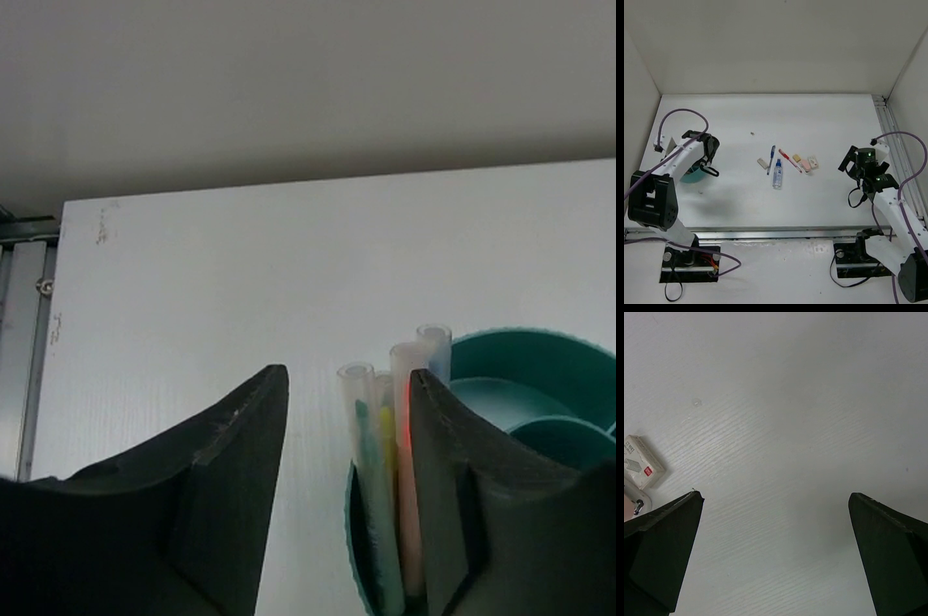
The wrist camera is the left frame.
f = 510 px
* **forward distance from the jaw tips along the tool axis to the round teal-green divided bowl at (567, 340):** 0.052 m.
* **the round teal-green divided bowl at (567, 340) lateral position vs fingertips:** Right by 0.093 m.
